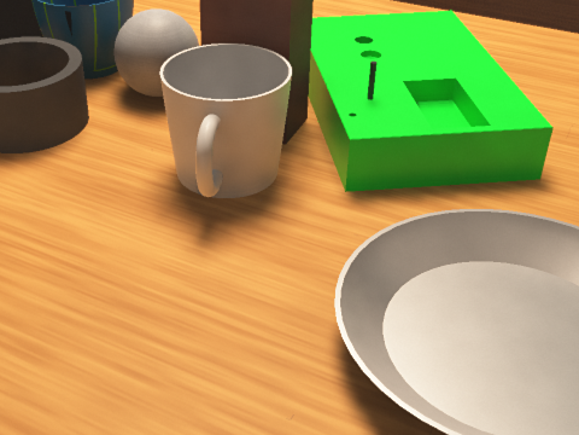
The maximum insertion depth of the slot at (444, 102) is 17 mm.
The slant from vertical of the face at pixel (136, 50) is 26°.
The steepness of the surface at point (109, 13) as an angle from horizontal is 85°.
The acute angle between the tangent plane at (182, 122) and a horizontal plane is 85°.
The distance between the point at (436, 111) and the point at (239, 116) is 164 mm.
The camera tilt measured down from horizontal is 35°.
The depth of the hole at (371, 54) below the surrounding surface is 5 mm.
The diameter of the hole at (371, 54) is 16 mm.
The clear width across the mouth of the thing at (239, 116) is 79 mm.
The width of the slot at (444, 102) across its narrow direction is 38 mm.
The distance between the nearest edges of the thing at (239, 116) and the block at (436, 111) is 35 mm.
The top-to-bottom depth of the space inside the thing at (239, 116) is 71 mm.
